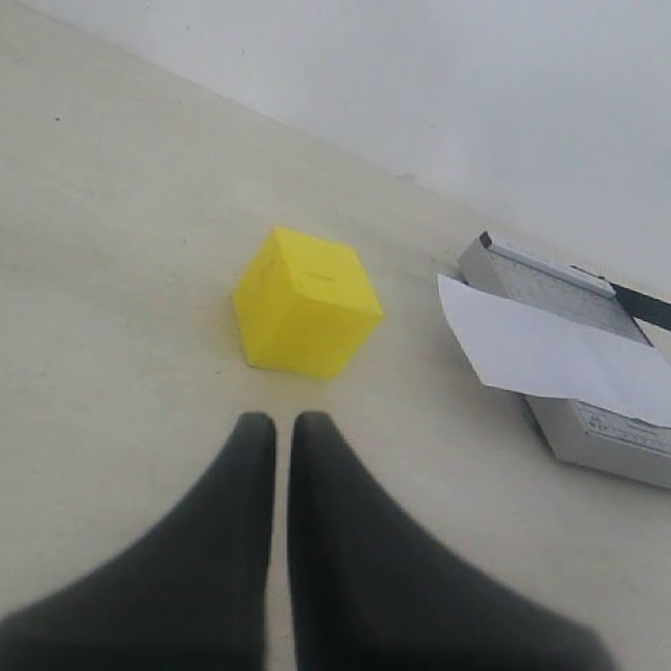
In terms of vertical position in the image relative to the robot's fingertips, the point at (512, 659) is further down.
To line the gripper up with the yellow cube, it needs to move 14 millimetres right.
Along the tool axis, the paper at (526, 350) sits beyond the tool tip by 353 millimetres.
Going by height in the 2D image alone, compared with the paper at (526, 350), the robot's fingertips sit lower.
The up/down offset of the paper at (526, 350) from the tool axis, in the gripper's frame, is 137 millimetres down.
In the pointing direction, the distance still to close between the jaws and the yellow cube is 239 millimetres.
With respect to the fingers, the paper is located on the right.
